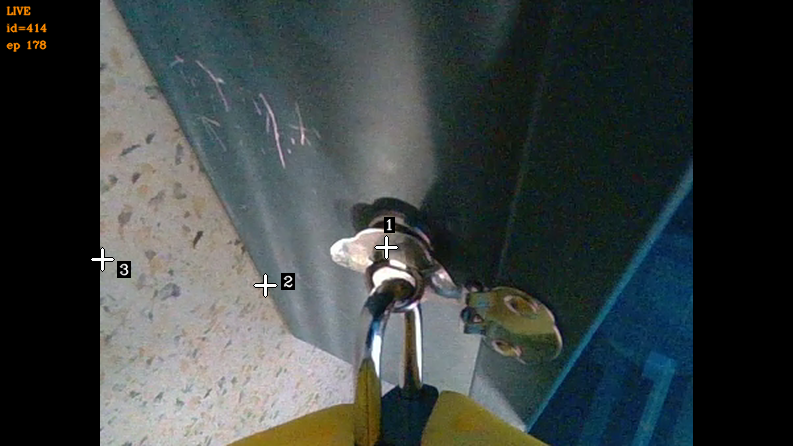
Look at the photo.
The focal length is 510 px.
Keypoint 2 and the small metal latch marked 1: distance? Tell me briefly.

~7.1 cm

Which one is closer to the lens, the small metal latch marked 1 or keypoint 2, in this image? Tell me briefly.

The small metal latch marked 1 is in front.

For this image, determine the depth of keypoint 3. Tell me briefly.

The depth is 8.3 cm.

